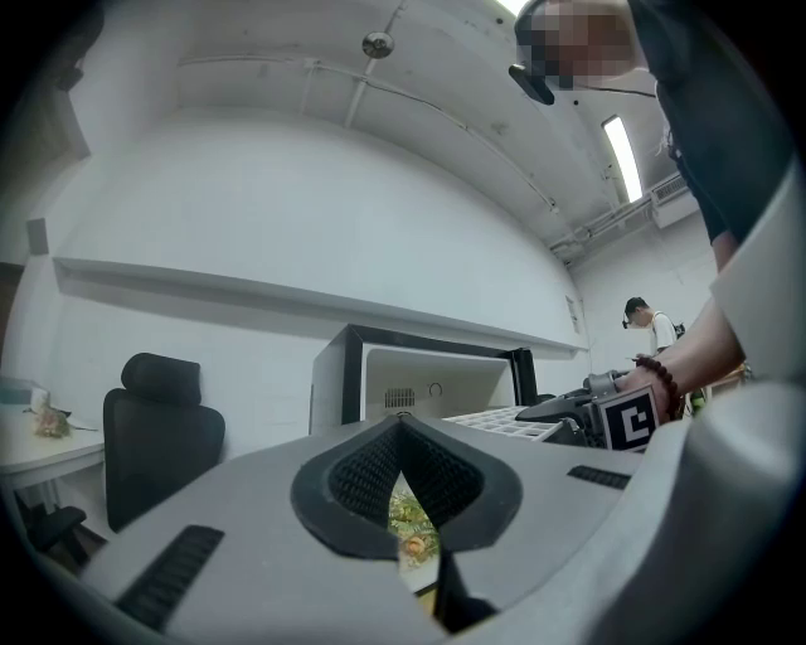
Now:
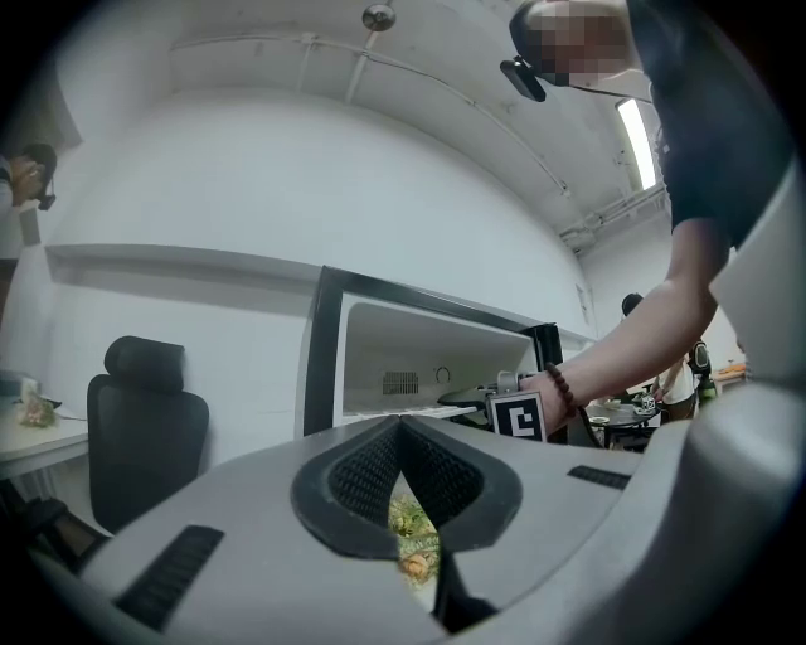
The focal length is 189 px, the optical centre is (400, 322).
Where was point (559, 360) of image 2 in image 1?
[533, 381]
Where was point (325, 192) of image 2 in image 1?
[329, 221]
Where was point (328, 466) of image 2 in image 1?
on the gripper
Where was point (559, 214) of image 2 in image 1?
[549, 229]
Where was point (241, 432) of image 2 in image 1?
[255, 444]
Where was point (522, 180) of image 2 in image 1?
[512, 199]
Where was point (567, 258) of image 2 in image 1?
[557, 271]
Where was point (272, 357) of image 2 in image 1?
[284, 375]
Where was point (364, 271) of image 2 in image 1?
[367, 296]
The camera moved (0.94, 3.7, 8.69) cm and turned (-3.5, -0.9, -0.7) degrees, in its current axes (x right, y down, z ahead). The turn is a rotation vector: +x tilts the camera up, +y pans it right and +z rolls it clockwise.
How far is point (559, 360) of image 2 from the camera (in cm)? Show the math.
In image 1: (533, 381)
Lens distortion: too large to triangulate
Estimated depth: about 30.3 cm
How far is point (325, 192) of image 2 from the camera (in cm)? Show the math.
In image 1: (329, 221)
Lens distortion: too large to triangulate
Estimated depth: about 73.5 cm
